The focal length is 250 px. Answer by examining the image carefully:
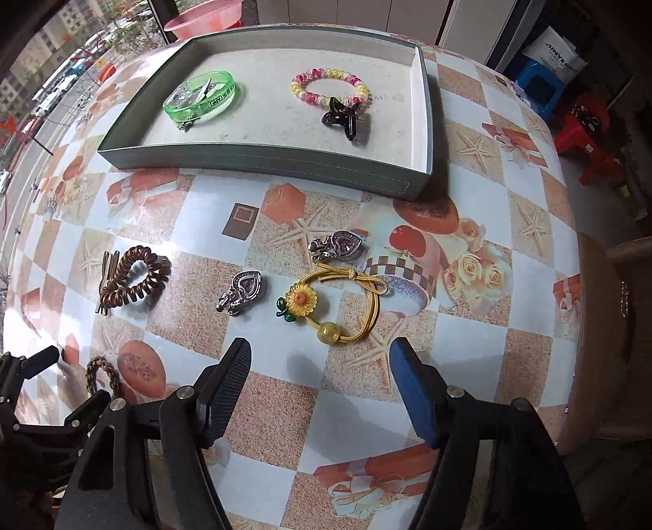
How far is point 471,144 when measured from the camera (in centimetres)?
18.1

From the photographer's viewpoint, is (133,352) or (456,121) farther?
(456,121)

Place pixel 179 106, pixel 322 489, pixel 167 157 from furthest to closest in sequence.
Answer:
pixel 179 106 → pixel 167 157 → pixel 322 489

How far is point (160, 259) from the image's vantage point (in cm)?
16.0

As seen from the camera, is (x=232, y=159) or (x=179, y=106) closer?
(x=232, y=159)

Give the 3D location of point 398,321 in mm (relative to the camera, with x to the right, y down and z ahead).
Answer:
(50, 27, 152)

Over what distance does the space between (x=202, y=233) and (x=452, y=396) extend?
175 millimetres

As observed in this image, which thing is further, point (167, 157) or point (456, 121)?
point (456, 121)

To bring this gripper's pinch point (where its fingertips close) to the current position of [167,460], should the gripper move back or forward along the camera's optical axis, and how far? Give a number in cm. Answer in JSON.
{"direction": "back", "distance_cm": 8.5}

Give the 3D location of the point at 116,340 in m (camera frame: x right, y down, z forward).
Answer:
(-0.162, 0.050, 0.147)

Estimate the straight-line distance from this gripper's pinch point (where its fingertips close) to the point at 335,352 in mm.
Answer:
23

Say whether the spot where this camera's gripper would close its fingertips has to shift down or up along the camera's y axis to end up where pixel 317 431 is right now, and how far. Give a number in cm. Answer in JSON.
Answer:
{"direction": "down", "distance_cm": 6.0}

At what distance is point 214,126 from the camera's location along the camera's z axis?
0.178 meters

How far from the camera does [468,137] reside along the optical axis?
183 millimetres

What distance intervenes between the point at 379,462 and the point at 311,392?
72 mm

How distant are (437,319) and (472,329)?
0.031 m

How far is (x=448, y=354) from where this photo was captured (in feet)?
0.481

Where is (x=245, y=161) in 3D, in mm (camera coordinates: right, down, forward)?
(-52, -82, 157)

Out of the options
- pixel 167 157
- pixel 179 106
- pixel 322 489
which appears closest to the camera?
pixel 322 489

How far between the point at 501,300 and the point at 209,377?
0.634 ft

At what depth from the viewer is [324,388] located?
14.4 cm

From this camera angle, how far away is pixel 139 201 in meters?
0.170

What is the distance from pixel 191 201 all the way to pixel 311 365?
0.484 ft

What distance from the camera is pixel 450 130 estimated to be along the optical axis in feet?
0.602

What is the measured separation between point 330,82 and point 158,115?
18.7cm

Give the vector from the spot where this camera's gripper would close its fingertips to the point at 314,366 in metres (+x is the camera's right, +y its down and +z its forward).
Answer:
(-0.004, 0.017, 0.017)

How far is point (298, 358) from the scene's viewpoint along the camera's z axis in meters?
0.147
